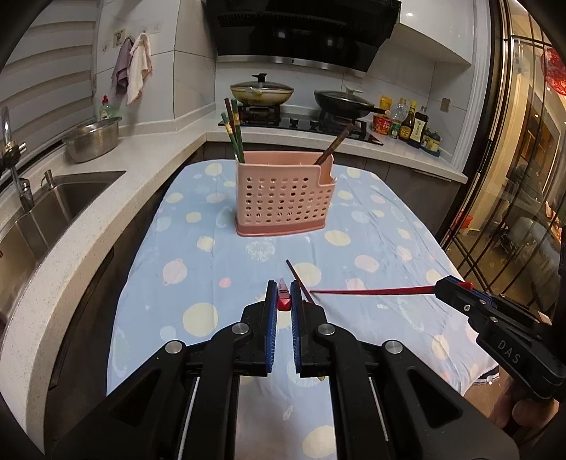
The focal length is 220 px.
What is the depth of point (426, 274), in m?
0.381
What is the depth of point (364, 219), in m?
0.504
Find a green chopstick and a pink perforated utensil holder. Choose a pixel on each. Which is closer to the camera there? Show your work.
Green chopstick: pixel (225, 117), depth ≈ 31.7 cm
Pink perforated utensil holder: pixel (283, 194), depth ≈ 37.3 cm
Compare the depths: 31.7 < 37.3
Closer: green chopstick
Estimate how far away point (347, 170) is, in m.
0.692
